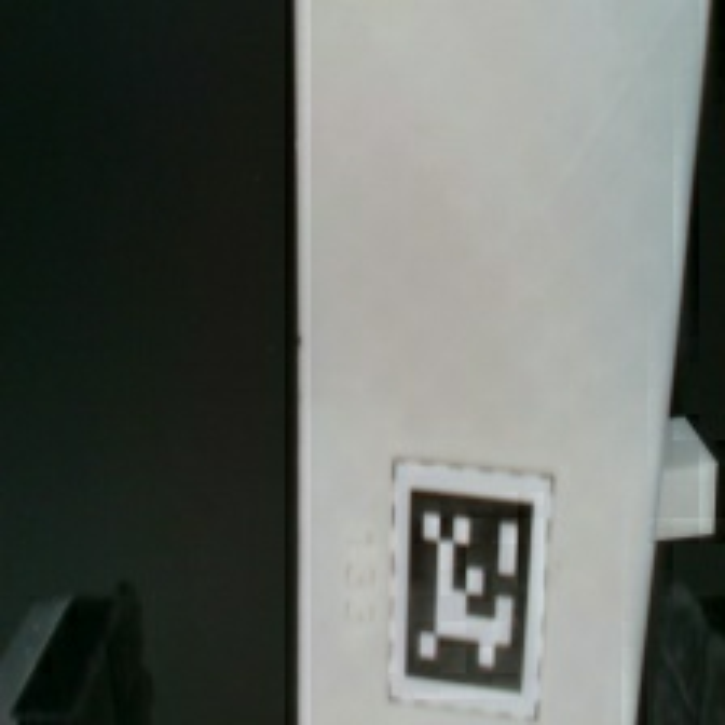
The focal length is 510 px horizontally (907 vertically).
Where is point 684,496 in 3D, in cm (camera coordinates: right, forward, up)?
(14.3, 23.2, -3.6)

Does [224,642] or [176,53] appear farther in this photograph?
[224,642]

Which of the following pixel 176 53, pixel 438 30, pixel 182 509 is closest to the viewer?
pixel 438 30

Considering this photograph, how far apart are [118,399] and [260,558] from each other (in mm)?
92

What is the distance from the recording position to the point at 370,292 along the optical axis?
0.08m

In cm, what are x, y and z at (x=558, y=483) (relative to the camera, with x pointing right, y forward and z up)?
(3.0, 8.1, -1.1)

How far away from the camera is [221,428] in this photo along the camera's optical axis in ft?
0.91

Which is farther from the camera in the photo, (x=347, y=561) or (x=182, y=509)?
(x=182, y=509)

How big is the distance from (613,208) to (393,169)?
0.03m

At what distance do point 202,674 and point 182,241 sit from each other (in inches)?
5.85

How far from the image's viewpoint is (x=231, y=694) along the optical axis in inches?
12.17

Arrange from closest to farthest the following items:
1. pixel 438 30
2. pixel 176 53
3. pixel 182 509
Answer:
pixel 438 30 → pixel 176 53 → pixel 182 509

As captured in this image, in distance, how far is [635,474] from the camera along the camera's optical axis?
0.264 feet

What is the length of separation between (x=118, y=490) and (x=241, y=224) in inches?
4.60

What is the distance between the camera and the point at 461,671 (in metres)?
0.09

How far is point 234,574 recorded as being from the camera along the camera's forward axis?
0.965 feet

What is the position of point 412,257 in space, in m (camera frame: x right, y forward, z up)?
(0.007, 0.078, 0.009)

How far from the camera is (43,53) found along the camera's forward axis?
25.0 cm

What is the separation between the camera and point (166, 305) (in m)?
0.27

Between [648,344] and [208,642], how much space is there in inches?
11.08

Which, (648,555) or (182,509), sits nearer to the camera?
(648,555)

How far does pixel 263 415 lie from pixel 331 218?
8.07 inches

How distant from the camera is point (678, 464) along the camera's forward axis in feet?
0.76
